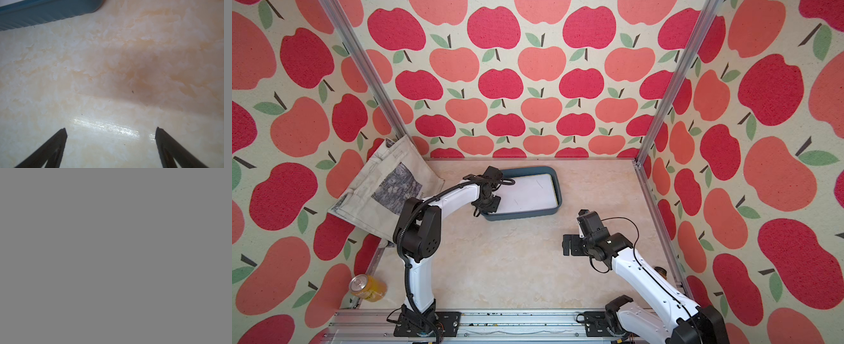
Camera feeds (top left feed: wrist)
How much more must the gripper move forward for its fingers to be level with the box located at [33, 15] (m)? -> Approximately 0.165 m.
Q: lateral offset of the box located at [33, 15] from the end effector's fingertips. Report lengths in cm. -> Close to 15.7 cm left.
